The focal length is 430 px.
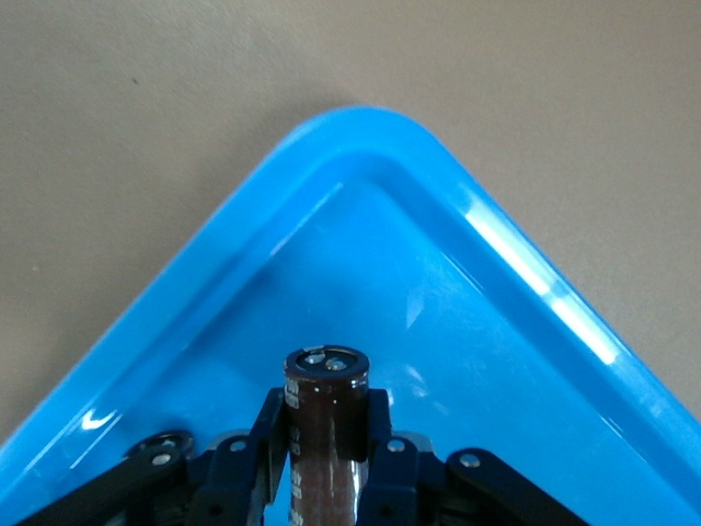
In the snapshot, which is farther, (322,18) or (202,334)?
(202,334)

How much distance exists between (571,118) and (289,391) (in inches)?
5.90

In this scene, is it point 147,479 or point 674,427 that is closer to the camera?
point 147,479

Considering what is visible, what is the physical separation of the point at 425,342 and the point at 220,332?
0.289 ft

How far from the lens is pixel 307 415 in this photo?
138mm

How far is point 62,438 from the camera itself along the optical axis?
161 millimetres

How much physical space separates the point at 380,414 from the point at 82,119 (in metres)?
0.16

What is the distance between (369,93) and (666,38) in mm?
115

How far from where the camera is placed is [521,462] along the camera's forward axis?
197 mm

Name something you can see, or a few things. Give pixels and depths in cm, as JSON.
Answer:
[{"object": "electrolytic capacitor", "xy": [325, 384], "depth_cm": 13.6}]

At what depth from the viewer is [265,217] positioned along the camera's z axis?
143 millimetres

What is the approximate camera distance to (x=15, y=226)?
0.17 m

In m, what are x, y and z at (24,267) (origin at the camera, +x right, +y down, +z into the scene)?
(-0.140, 0.000, 0.179)

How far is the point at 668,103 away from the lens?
0.545 ft

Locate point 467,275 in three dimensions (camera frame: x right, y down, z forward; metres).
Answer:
(0.047, 0.003, 0.177)

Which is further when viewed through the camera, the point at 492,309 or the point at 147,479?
the point at 492,309

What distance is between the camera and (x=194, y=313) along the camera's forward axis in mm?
166

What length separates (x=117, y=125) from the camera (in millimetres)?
167
